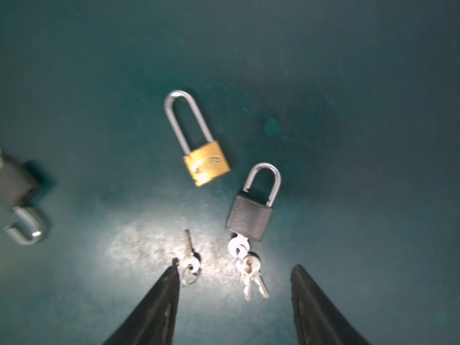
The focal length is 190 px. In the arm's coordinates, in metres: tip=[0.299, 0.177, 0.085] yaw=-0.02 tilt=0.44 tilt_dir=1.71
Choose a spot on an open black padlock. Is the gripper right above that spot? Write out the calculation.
Open black padlock: at (13, 185)
Spot straight below the gripper: (239, 229)
Gap right in the picture ≈ -0.188 m
Gap up in the picture ≈ 0.033 m
Picture right, in the arm's axes = (cos(yaw), sin(yaw)) = (cos(-0.02), sin(-0.02)) = (1.000, -0.020)
Picture up, in the arm's axes = (-sin(yaw), cos(yaw)) = (0.020, 1.000)
Move = gap right × picture right + gap up × picture up = -0.188 × (1.000, -0.020) + 0.033 × (0.020, 1.000) = (-0.187, 0.037) m
Target = tip + move = (0.299, 0.177) + (-0.187, 0.037) = (0.112, 0.214) m
Distance to move = √((-0.187)² + 0.037²) = 0.191 m
Lined up (within 0.02 m)? 0.191 ≥ 0.02, so no
